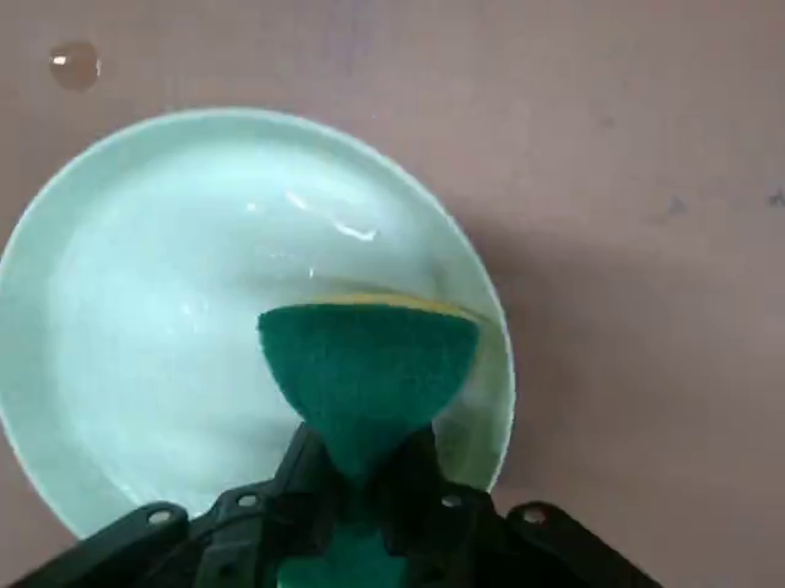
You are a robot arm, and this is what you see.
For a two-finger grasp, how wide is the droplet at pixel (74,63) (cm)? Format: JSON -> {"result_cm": 2}
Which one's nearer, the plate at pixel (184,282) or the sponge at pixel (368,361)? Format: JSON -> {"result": "sponge"}
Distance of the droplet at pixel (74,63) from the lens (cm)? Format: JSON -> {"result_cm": 16}
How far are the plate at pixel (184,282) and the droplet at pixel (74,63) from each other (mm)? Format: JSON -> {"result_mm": 84}
